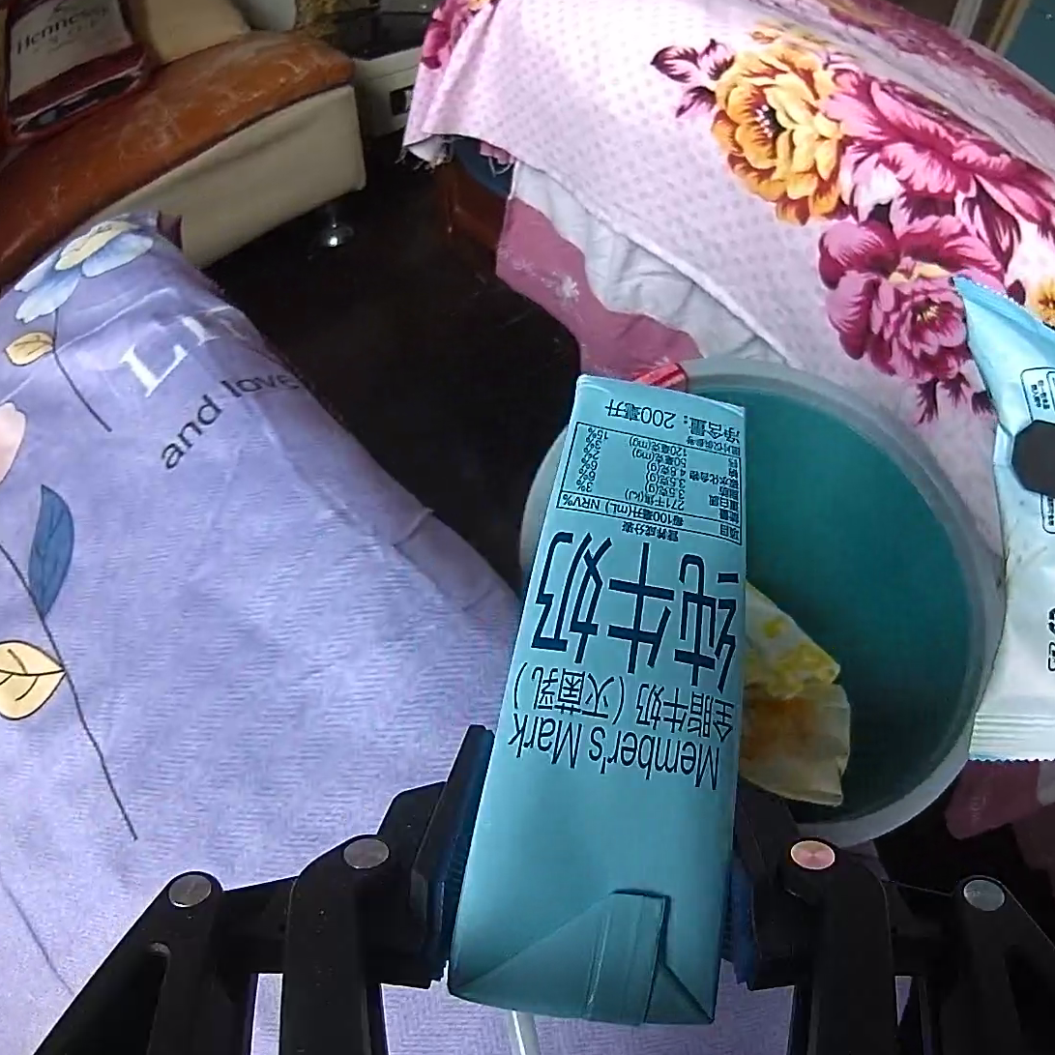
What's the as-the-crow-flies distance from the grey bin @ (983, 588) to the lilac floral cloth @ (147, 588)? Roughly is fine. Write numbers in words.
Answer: thirty-six centimetres
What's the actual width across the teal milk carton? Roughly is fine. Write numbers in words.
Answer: four centimetres
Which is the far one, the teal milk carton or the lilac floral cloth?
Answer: the lilac floral cloth
